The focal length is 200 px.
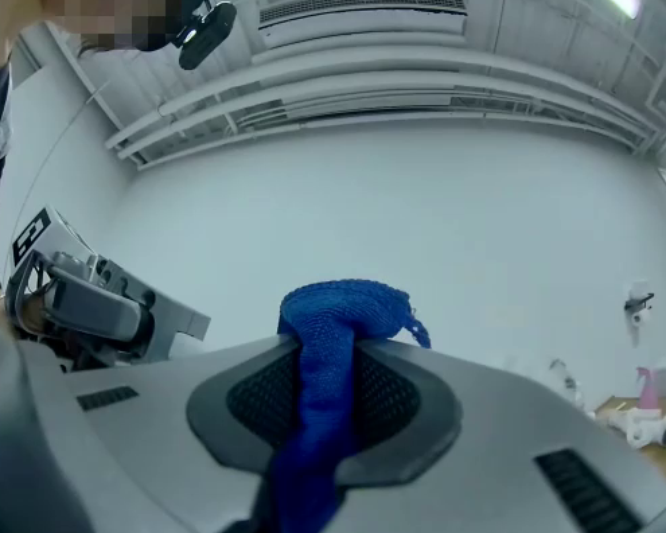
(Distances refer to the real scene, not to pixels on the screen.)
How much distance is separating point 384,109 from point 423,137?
0.39 metres

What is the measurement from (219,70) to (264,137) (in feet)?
2.35

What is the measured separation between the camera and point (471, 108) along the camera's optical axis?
107.5 cm

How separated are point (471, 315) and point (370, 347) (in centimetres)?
83.6

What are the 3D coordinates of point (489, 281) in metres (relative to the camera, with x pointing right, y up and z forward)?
(0.665, -0.085, 0.751)

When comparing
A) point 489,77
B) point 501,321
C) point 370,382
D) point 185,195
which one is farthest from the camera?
point 185,195

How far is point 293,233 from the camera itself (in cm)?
99.5

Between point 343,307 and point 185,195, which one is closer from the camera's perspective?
point 343,307

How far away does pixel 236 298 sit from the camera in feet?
2.99

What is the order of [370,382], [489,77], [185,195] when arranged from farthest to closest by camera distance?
[185,195]
[489,77]
[370,382]

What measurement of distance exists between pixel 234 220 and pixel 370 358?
1204mm

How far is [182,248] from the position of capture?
3.557 ft

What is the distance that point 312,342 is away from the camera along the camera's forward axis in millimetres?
97

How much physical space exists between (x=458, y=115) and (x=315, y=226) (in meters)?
1.29

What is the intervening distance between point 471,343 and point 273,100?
1750mm

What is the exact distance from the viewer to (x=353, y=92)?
3.575 ft

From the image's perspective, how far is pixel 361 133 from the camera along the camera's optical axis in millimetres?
1213

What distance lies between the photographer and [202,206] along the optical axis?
3.912ft

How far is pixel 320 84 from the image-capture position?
3.178ft

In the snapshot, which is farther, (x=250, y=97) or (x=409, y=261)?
(x=250, y=97)

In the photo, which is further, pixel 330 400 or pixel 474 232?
pixel 474 232

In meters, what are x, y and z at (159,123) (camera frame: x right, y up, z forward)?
(-1.585, 1.224, 1.198)

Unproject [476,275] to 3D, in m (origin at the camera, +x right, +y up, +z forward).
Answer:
(0.617, -0.054, 0.773)
